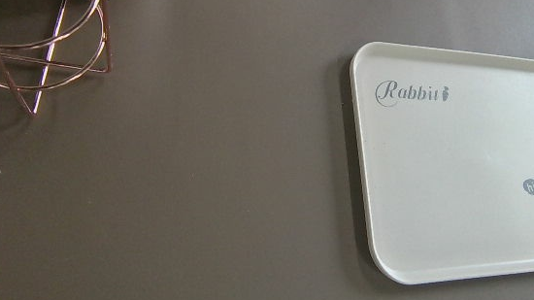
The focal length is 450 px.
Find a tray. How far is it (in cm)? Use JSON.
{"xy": [483, 158], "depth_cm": 45.2}
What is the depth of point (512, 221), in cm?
43.7
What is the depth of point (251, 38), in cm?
40.8
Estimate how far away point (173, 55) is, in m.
0.376
